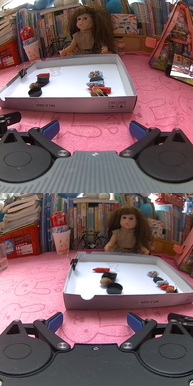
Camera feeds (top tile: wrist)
point-to-point distance the phone at <188, 71>–the pink desk at <163, 112> - 20 centimeters.
the phone at <188, 71> depth from viewpoint - 24 centimeters.
camera depth of the spot at pixel <125, 6> - 40 centimeters.
the pink desk at <163, 112> observed depth - 18 centimeters.
the spot at pixel <139, 88>/the spot at pixel <140, 61> closer to camera - The spot at pixel <139, 88>.
